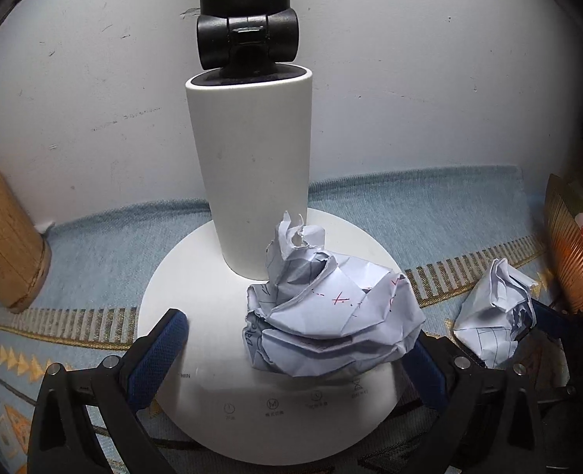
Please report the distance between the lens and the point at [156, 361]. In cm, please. Around 7.5cm.
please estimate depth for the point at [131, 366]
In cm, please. Around 6.2cm.
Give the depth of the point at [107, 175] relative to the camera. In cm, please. Around 15.5cm.
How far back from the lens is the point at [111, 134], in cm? Around 13.1cm.
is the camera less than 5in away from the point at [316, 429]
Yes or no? Yes.
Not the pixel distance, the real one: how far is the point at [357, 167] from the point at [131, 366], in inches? Around 8.3in.
